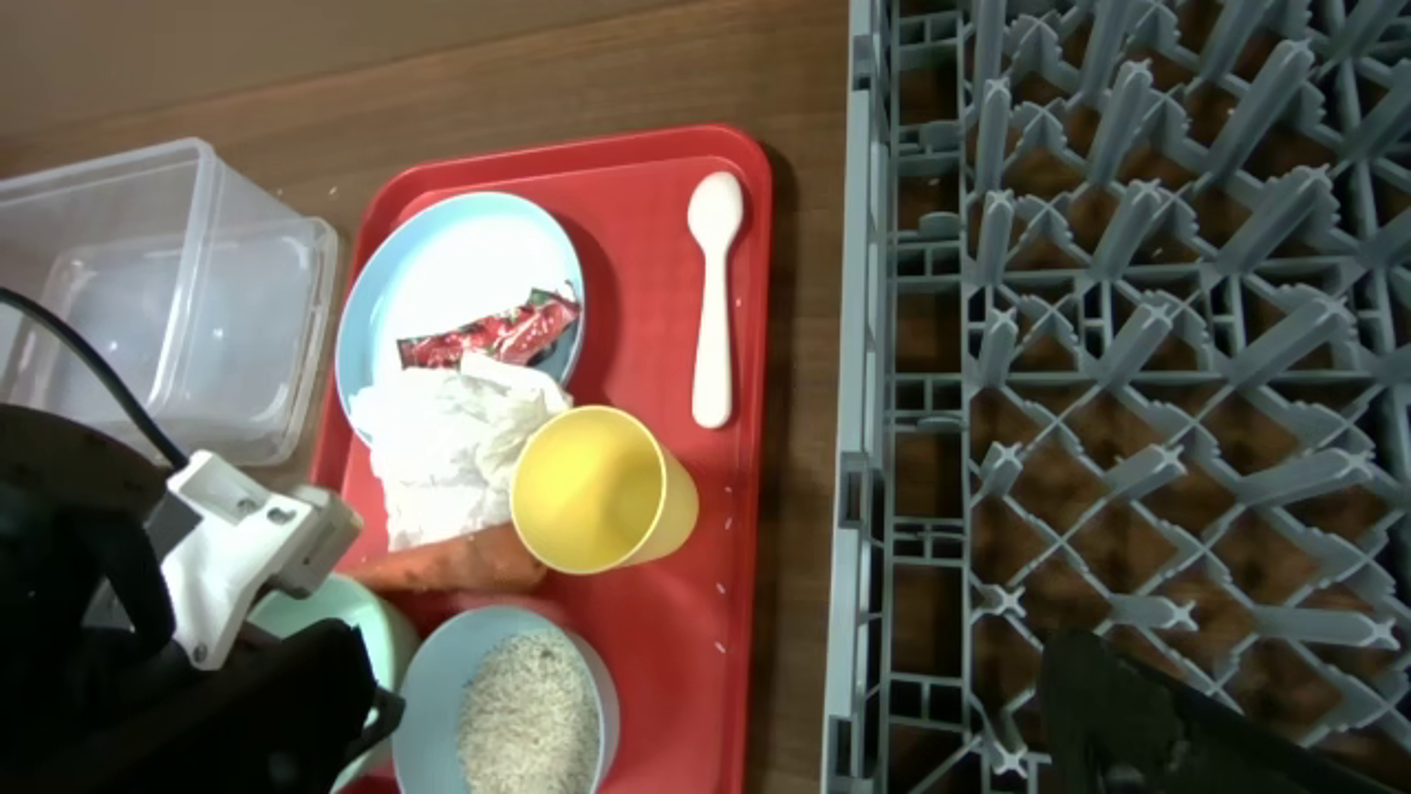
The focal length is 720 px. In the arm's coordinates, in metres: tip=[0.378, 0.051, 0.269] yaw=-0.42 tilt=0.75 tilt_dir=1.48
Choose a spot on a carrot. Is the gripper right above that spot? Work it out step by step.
Carrot: at (481, 563)
Going straight down, the gripper lands at: (839, 621)
Error right in the image ≈ -0.195 m
Error up in the image ≈ 0.024 m
Image right, in the arm's axes = (cos(yaw), sin(yaw)) = (cos(-0.42), sin(-0.42)) = (0.913, -0.408)
Image up, in the arm's axes = (-sin(yaw), cos(yaw)) = (0.408, 0.913)
Move = error right × image right + error up × image up = -0.195 × (0.913, -0.408) + 0.024 × (0.408, 0.913) = (-0.168, 0.101) m
New position = tip + move = (0.378, 0.051) + (-0.168, 0.101) = (0.210, 0.152) m
Length of the move = √((-0.168)² + 0.101²) = 0.196 m
Lined up (within 0.02 m)? 0.196 ≥ 0.02, so no
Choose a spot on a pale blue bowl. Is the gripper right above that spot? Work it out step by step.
Pale blue bowl: at (453, 651)
Going straight down, the gripper lands at: (839, 621)
Error right in the image ≈ -0.214 m
Error up in the image ≈ -0.022 m
Image right, in the arm's axes = (cos(yaw), sin(yaw)) = (cos(-0.42), sin(-0.42)) = (0.913, -0.408)
Image up, in the arm's axes = (-sin(yaw), cos(yaw)) = (0.408, 0.913)
Move = error right × image right + error up × image up = -0.214 × (0.913, -0.408) + (-0.022) × (0.408, 0.913) = (-0.204, 0.067) m
New position = tip + move = (0.378, 0.051) + (-0.204, 0.067) = (0.174, 0.118) m
Length of the move = √((-0.204)² + 0.067²) = 0.215 m
Lined up (within 0.02 m)? 0.215 ≥ 0.02, so no
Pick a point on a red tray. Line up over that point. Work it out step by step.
Red tray: at (664, 614)
Going straight down, the gripper lands at: (839, 621)
Error right in the image ≈ -0.103 m
Error up in the image ≈ -0.001 m
Image right, in the arm's axes = (cos(yaw), sin(yaw)) = (cos(-0.42), sin(-0.42)) = (0.913, -0.408)
Image up, in the arm's axes = (-sin(yaw), cos(yaw)) = (0.408, 0.913)
Move = error right × image right + error up × image up = -0.103 × (0.913, -0.408) + (-0.001) × (0.408, 0.913) = (-0.094, 0.041) m
New position = tip + move = (0.378, 0.051) + (-0.094, 0.041) = (0.284, 0.092) m
Length of the move = √((-0.094)² + 0.041²) = 0.103 m
Lined up to begin with (within 0.02 m)? 0.103 ≥ 0.02, so no
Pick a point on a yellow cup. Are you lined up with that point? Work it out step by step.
Yellow cup: at (605, 503)
Going straight down, the gripper lands at: (839, 621)
Error right in the image ≈ -0.132 m
Error up in the image ≈ 0.056 m
Image right, in the arm's axes = (cos(yaw), sin(yaw)) = (cos(-0.42), sin(-0.42)) = (0.913, -0.408)
Image up, in the arm's axes = (-sin(yaw), cos(yaw)) = (0.408, 0.913)
Move = error right × image right + error up × image up = -0.132 × (0.913, -0.408) + 0.056 × (0.408, 0.913) = (-0.098, 0.105) m
New position = tip + move = (0.378, 0.051) + (-0.098, 0.105) = (0.280, 0.156) m
Length of the move = √((-0.098)² + 0.105²) = 0.144 m
Lined up (within 0.02 m)? 0.144 ≥ 0.02, so no
